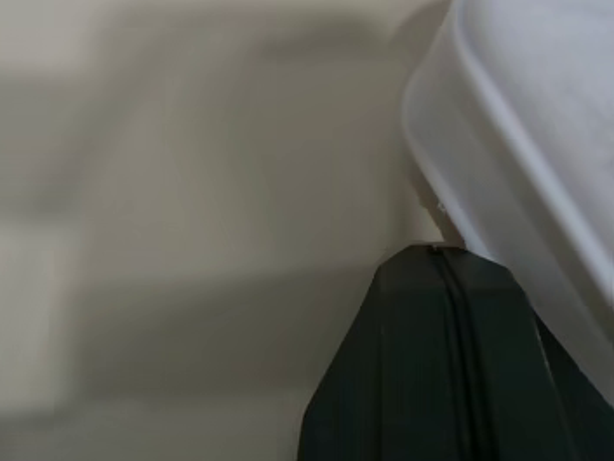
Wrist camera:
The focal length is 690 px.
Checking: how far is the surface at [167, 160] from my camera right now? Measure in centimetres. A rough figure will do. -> 11 centimetres.
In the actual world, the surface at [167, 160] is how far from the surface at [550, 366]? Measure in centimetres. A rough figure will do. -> 7 centimetres.
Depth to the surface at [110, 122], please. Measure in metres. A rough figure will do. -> 0.11 metres.
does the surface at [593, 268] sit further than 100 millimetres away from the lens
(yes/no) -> No.
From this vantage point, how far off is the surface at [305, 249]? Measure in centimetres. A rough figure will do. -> 10 centimetres.
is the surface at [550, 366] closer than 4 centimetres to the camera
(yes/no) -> No.
